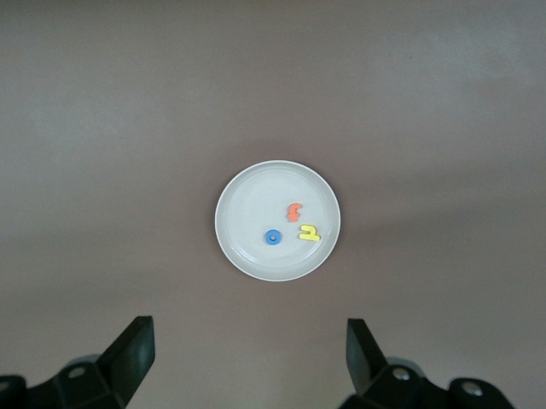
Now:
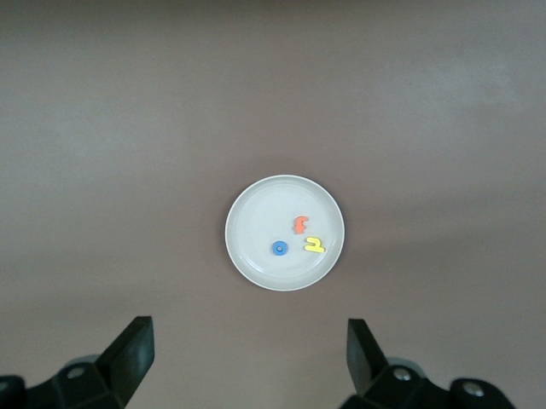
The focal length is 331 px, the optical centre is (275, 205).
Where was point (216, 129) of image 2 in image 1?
[201, 112]
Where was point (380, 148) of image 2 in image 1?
[377, 129]
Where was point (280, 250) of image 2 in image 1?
[273, 239]
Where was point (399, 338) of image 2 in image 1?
[399, 325]
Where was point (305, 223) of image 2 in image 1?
[299, 211]
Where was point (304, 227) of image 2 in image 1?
[298, 215]
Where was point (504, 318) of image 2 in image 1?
[507, 302]
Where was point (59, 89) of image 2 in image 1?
[29, 72]
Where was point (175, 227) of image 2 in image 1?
[163, 218]
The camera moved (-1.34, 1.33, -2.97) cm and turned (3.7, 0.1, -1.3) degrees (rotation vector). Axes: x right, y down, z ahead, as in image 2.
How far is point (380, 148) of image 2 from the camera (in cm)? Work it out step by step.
In image 1: (377, 129)
Lens distortion: small
With the camera's turn undone = (377, 129) rotated by (-3.7, -0.1, 1.3) degrees = (377, 154)
Parallax in y = 154 - 148 = 6 px, too small to triangulate
Depth by eye: about 55.4 cm
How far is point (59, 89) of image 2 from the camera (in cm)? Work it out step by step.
In image 1: (29, 72)
Lens distortion: small
With the camera's turn undone = (29, 72) rotated by (-3.7, -0.1, 1.3) degrees = (37, 91)
Parallax in x = 37 - 59 = -22 px
Pixels from centre = 37 - 275 = -238 px
Depth = (focal length * move right - pixels from centre * move ahead) / parallax = (331 * (-1.34) - (-238) * (-2.97)) / (-22) = (-443.54 - 706.86) / (-22) = -1150.4 / (-22) = 52.3 cm
